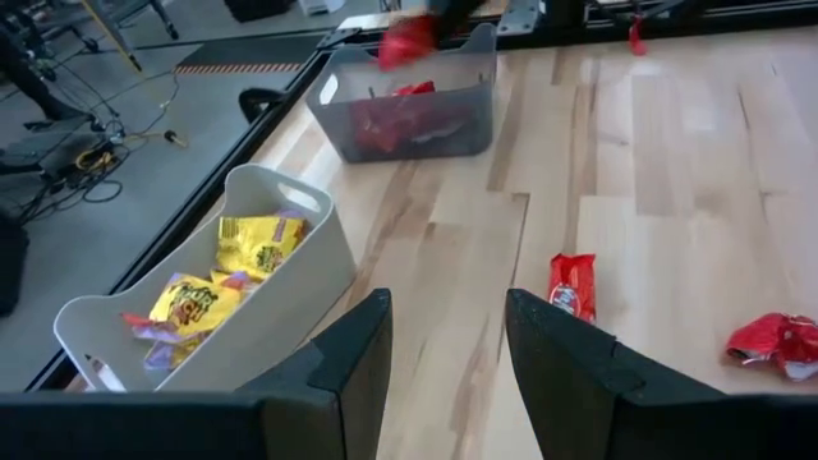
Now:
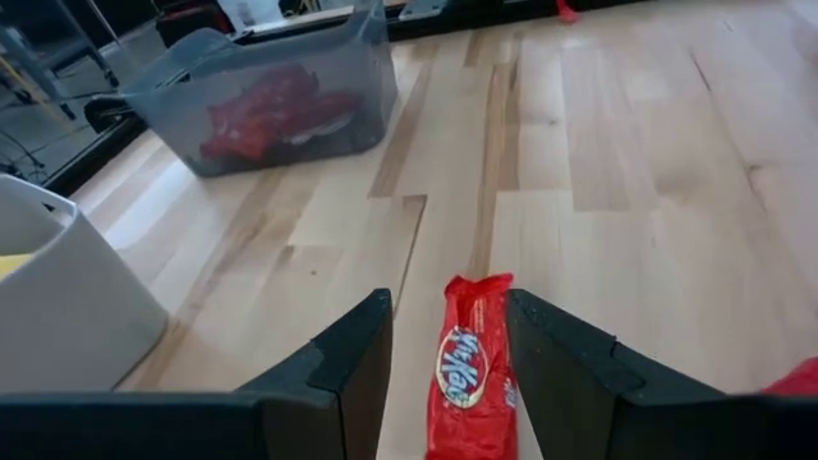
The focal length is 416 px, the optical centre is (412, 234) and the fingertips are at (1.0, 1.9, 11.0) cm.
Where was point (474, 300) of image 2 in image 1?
[571, 268]
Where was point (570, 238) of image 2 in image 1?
[633, 234]
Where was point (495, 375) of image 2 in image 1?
[585, 312]
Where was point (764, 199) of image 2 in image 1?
[769, 219]
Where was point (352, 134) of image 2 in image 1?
[469, 141]
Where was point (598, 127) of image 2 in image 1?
[658, 150]
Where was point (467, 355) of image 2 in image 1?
[567, 300]
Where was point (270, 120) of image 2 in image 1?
[403, 123]
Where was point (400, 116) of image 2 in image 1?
[502, 125]
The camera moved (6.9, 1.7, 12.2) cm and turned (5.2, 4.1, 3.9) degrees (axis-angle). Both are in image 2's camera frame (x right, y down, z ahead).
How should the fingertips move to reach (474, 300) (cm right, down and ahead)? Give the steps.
In image 1: (571, 268)
Lens distortion: small
Corrected for the turn = (571, 268) rotated by (-5.2, -4.1, -3.9) degrees = (542, 295)
Shift in x = 542 - 474 = 68 px
Pixels from centre = 542 - 412 = 130 px
Depth = (focal length · move right - pixels from centre · move ahead) / shift = (416 · 6.9 - 130 · 12.2) / 68 = (2870.4 - 1586) / 68 = 1284.4 / 68 = 18.9 cm
Right of the camera = (x - centre x) · depth / focal length = (474 - 412) · 18.9 / 416 = 2.8 cm
Down from the camera = (y - centre y) · depth / focal length = (300 - 234) · 18.9 / 416 = 3.0 cm
From the fingertips = (right, down, depth) - fingertips = (2.8, 3.0, 18.9) - (1.0, 1.9, 11.0) = (1.8, 1.1, 7.9) cm
Between the fingers? no
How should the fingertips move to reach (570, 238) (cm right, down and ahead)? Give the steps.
In image 1: (633, 234)
Lens distortion: small, but the shift is too small to rely on once the turn is undone
Depth ≈ 21.6 cm
Right of the camera = (x - centre x) · depth / focal length = (570 - 412) · 21.6 / 416 = 8.2 cm
Down from the camera = (y - centre y) · depth / focal length = (238 - 234) · 21.6 / 416 = 0.2 cm
From the fingertips = (right, down, depth) - fingertips = (8.2, 0.2, 21.6) - (1.0, 1.9, 11.0) = (7.2, -1.7, 10.6) cm
Between the fingers? no
